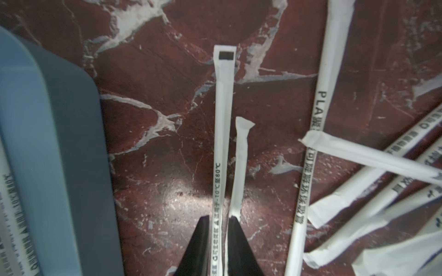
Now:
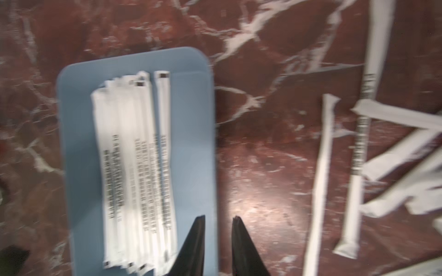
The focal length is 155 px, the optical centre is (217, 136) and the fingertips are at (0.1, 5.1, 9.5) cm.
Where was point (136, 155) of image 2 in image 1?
out of view
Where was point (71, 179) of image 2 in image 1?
out of view
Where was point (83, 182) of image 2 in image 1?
out of view
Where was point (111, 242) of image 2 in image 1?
out of view
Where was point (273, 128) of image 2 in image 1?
[196, 162]
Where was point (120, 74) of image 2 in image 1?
out of view
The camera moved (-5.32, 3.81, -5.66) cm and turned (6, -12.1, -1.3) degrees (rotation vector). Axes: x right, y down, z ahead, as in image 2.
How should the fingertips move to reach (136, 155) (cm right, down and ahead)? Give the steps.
In image 1: out of view, so can't triangulate
Depth ≈ 20.3 cm
Right of the camera = (x − centre x) × depth / focal length = (136 − 217) × 20.3 / 155 = -10.6 cm
Down from the camera = (y − centre y) × depth / focal length = (155 − 136) × 20.3 / 155 = 2.5 cm
Offset = (right, down, depth) − fingertips = (-10.6, 2.5, 20.3) − (0.1, 5.1, 9.5) = (-10.7, -2.6, 10.8) cm
Between the fingers? no
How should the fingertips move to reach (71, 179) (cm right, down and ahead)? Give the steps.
In image 1: out of view, so can't triangulate
Depth ≈ 21.0 cm
Right of the camera ≈ -19.9 cm
Down from the camera ≈ 5.5 cm
Offset = (right, down, depth) − fingertips = (-19.9, 5.5, 21.0) − (0.1, 5.1, 9.5) = (-20.0, 0.4, 11.5) cm
Between the fingers? no
